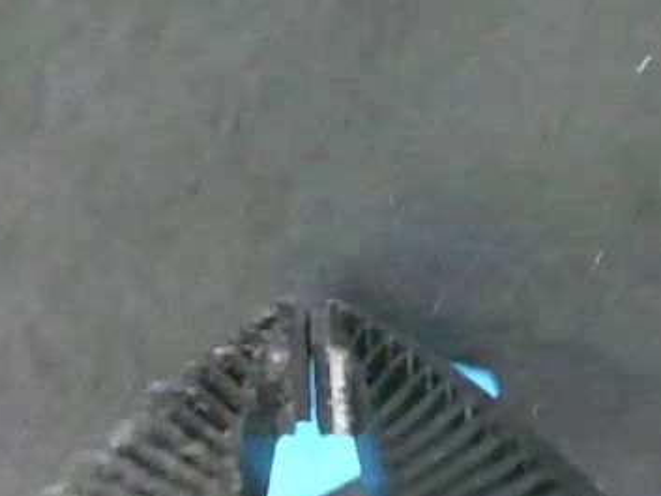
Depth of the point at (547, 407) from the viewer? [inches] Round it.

6 inches, roughly.

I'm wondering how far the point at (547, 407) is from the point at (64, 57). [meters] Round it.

Roughly 0.10 meters in a straight line.

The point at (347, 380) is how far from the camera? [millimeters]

Approximately 115 millimeters.

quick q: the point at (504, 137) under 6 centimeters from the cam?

Nope

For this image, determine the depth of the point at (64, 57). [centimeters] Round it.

About 12 centimeters.

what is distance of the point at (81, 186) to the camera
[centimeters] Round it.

Somewhere near 13 centimeters.

